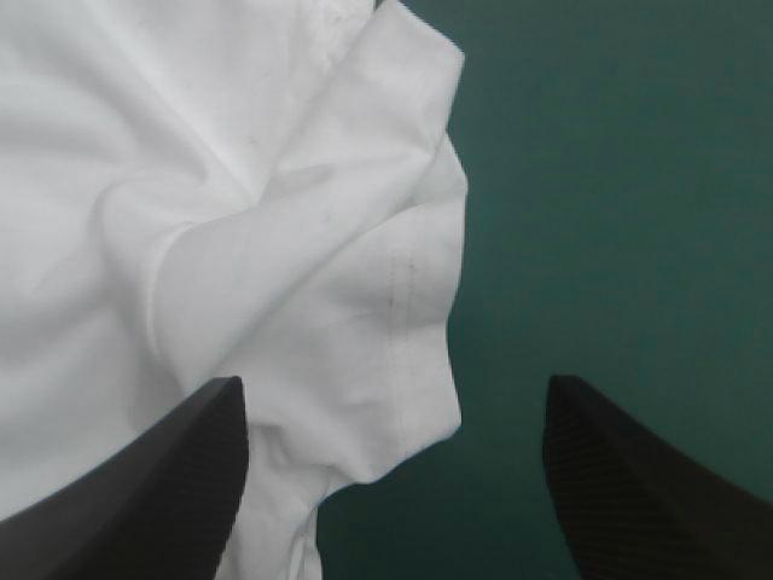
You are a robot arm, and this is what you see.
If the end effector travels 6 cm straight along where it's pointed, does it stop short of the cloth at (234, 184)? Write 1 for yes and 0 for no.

1

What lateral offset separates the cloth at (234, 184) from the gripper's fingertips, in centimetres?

Left 5.8 cm.

